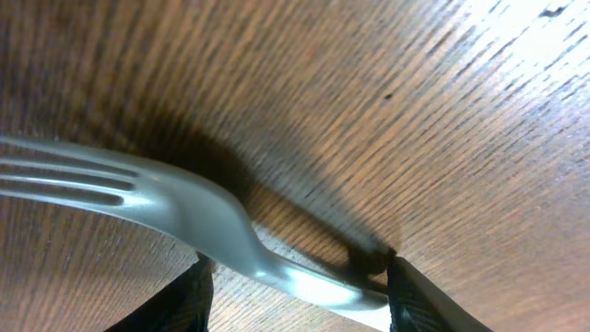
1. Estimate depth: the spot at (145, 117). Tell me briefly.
Somewhere near 0.060 metres.
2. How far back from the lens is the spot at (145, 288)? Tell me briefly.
About 0.102 metres.
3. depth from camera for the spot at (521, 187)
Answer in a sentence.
The spot at (521, 187) sits about 0.077 metres away.
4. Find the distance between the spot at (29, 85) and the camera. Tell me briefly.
Roughly 0.055 metres from the viewpoint.
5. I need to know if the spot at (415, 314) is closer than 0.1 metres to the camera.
Yes
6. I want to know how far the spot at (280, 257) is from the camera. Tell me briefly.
Roughly 0.090 metres from the viewpoint.
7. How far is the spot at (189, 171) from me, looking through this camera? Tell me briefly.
Looks like 0.070 metres.
